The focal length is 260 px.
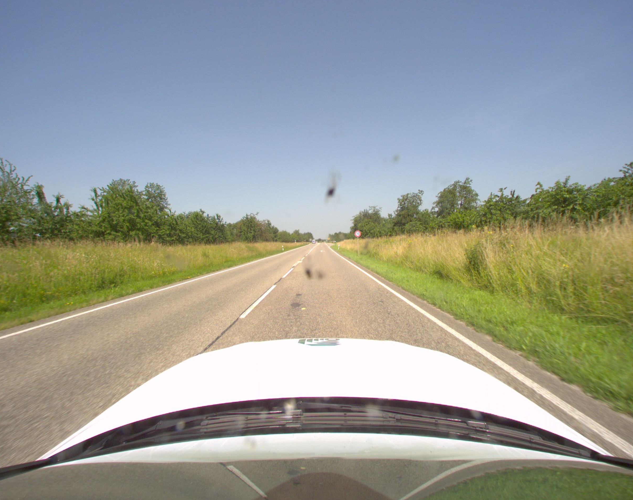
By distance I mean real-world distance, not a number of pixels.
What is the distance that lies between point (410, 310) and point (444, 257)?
450 cm

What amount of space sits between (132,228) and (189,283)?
21.9 metres

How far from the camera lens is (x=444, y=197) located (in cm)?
4776

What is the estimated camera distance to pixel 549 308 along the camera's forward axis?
5.31 metres

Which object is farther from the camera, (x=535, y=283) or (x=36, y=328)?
(x=535, y=283)

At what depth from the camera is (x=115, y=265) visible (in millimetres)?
10794

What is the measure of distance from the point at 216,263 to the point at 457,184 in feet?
161

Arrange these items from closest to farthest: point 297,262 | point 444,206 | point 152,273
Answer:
1. point 152,273
2. point 297,262
3. point 444,206

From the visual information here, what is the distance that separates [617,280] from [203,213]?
62.5m

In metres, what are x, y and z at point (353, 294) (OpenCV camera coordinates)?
(1.08, 1.28, 7.54)

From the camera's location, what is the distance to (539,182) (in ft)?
119

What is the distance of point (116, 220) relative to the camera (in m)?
22.4

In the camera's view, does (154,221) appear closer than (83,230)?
No

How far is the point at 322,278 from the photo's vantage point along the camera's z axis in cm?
1108

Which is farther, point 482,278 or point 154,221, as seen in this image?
point 154,221

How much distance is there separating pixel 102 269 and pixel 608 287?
14.7m

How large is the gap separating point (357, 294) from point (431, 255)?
617 centimetres

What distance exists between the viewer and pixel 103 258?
1114 centimetres

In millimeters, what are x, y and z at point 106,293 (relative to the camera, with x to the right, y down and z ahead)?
(-6689, 1358, 8169)

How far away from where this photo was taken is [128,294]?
8.14 meters

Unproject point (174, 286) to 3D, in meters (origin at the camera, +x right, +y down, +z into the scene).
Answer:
(-5.35, 1.35, 9.66)

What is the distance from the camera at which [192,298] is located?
7.39 metres

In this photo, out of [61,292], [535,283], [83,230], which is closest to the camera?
[535,283]
